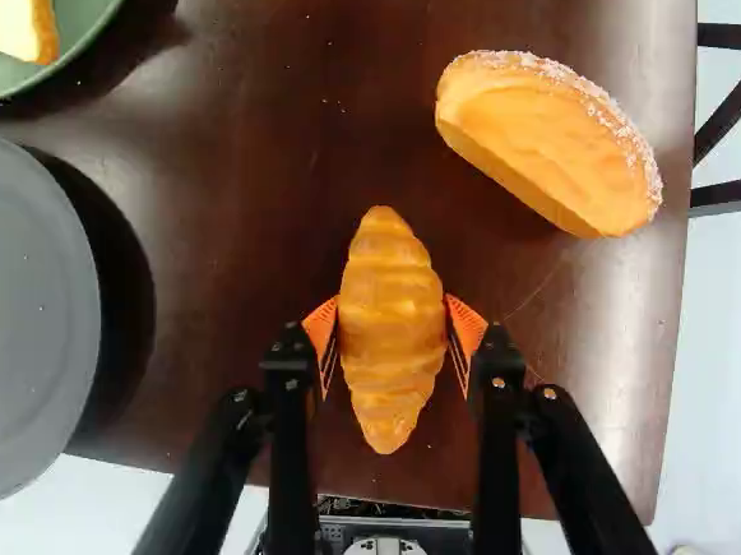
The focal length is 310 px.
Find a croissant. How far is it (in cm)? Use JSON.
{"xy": [390, 296], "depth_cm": 15.8}
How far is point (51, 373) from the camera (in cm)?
19.8
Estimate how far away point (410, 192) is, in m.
0.205
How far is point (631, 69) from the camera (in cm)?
20.7
